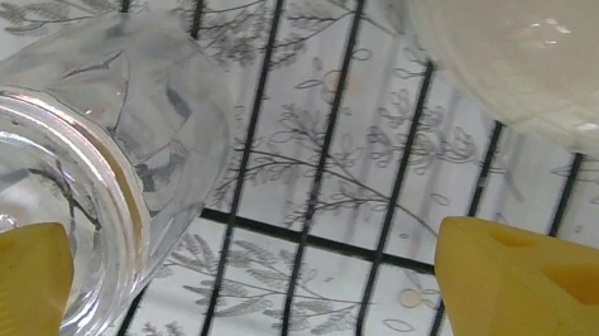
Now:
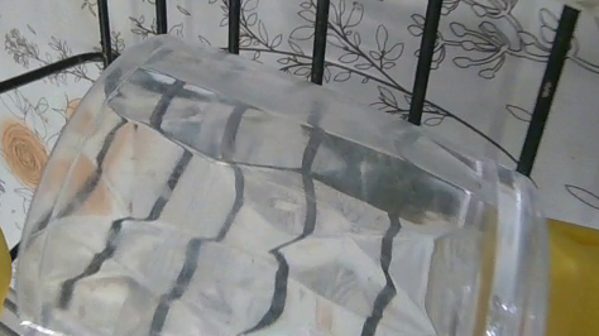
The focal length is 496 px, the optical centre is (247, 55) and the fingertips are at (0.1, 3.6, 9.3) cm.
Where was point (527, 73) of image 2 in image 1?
[445, 171]
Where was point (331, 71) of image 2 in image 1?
[302, 168]
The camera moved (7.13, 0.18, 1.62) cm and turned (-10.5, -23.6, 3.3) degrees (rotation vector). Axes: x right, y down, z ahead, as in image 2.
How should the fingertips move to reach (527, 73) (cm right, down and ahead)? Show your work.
Match in image 1: (445, 171)
Lens distortion: small
With the camera's turn undone = (445, 171) rotated by (10.5, 23.6, -3.3) degrees = (744, 76)
Parallax in x = 744 - 527 = 217 px
Pixels from centre = 744 - 247 = 497 px
Depth = (focal length * move right - pixels from centre * move ahead) / parallax = (496 * 7.13 - 497 * 1.62) / 217 = (3536.48 - 805.14) / 217 = 2731.34 / 217 = 12.6 cm
Right of the camera = (x - centre x) * depth / focal length = (527 - 247) * 12.6 / 496 = 7.1 cm
Down from the camera = (y - centre y) * depth / focal length = (73 - 55) * 12.6 / 496 = 0.5 cm
Offset = (right, down, depth) - fingertips = (7.1, 0.5, 12.6) - (0.1, 3.6, 9.3) = (7.0, -3.1, 3.3) cm
Between the fingers? no
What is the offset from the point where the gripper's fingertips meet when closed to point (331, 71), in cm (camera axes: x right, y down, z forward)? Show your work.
Match in image 1: (302, 168)
Lens distortion: small
With the camera's turn undone = (302, 168) rotated by (10.5, 23.6, -3.3) degrees = (533, 73)
Parallax in x = 533 - 331 = 202 px
Pixels from centre = 533 - 247 = 286 px
Depth = (focal length * move right - pixels from centre * move ahead) / parallax = (496 * 7.13 - 286 * 1.62) / 202 = (3536.48 - 463.32) / 202 = 3073.16 / 202 = 15.2 cm
Right of the camera = (x - centre x) * depth / focal length = (331 - 247) * 15.2 / 496 = 2.6 cm
Down from the camera = (y - centre y) * depth / focal length = (71 - 55) * 15.2 / 496 = 0.5 cm
Offset = (right, down, depth) - fingertips = (2.6, 0.5, 15.2) - (0.1, 3.6, 9.3) = (2.5, -3.1, 5.9) cm
Between the fingers? no
